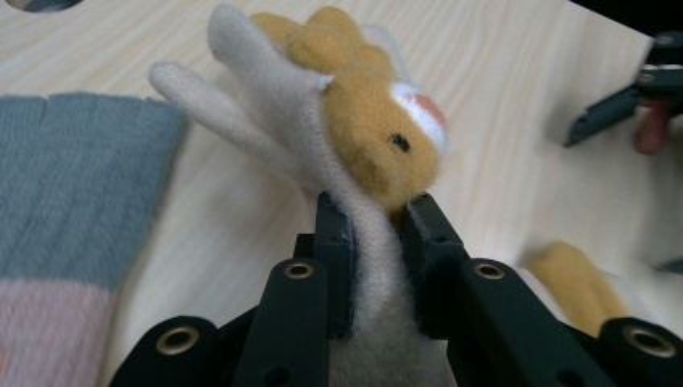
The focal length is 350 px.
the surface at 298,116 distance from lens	102mm
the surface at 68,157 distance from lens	164mm
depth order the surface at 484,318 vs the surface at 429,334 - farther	The surface at 429,334
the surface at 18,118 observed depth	173mm
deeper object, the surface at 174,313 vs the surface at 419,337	The surface at 174,313
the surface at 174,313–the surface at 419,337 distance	110mm
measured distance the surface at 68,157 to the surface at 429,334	178mm
